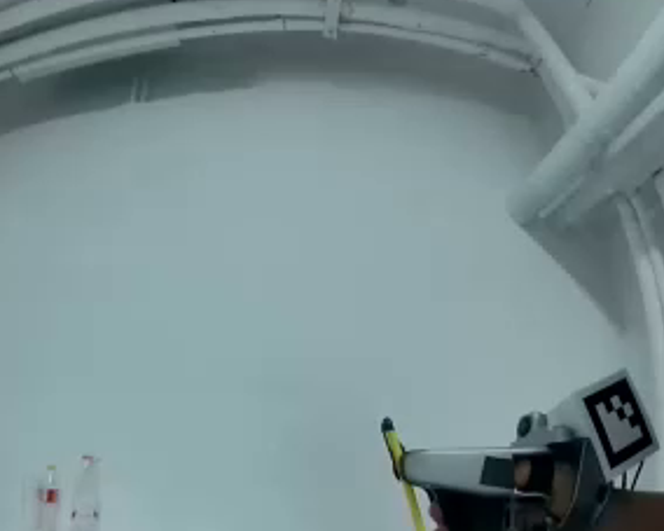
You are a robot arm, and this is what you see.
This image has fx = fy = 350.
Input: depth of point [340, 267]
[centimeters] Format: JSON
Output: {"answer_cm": 134.6}
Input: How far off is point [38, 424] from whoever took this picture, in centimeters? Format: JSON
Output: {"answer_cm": 82.6}
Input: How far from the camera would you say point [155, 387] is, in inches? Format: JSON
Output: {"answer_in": 39.3}
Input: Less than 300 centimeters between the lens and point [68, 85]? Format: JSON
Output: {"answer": true}
